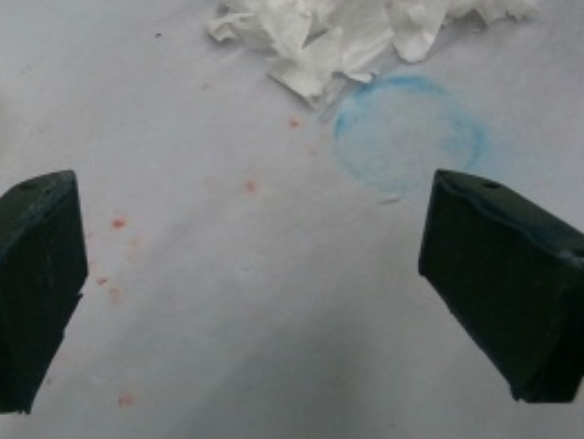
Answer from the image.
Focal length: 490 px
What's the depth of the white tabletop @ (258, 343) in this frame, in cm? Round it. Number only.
13
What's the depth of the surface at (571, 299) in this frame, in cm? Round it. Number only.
8
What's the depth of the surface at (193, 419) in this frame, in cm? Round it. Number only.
12
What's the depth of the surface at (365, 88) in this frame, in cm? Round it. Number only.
18
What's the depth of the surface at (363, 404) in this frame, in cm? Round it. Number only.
12
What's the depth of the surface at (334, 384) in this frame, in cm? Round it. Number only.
12
